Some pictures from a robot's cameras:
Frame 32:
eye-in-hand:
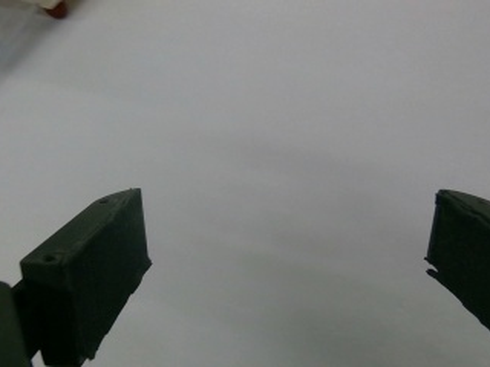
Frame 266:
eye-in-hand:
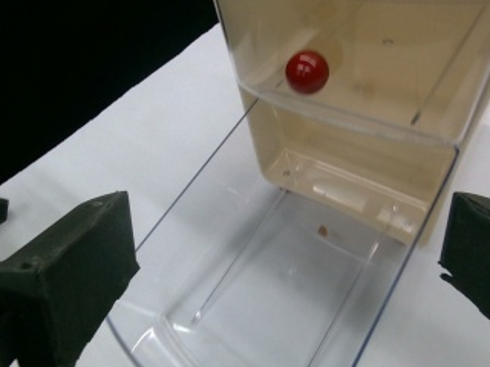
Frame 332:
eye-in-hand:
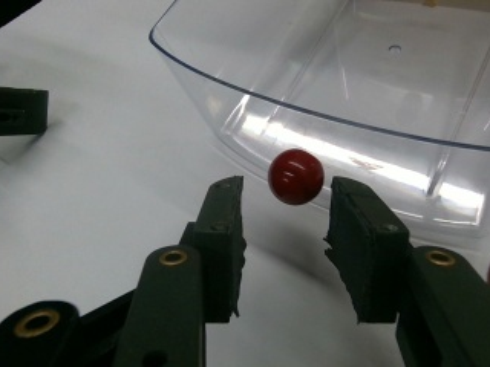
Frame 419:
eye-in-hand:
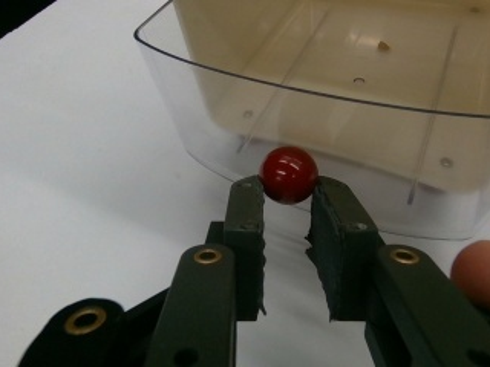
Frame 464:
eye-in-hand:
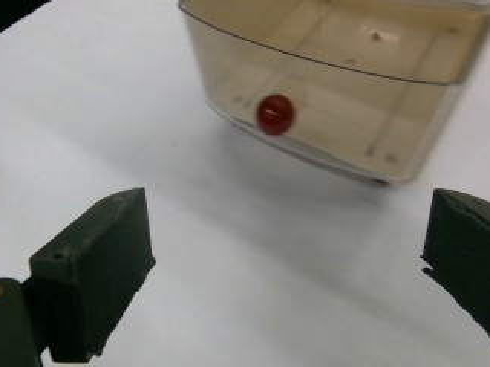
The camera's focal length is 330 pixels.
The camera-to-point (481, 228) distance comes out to 73 mm.
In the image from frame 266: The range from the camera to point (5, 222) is 311 mm.
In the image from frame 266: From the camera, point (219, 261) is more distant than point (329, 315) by 40 mm.
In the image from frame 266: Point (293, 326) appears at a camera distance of 199 mm.
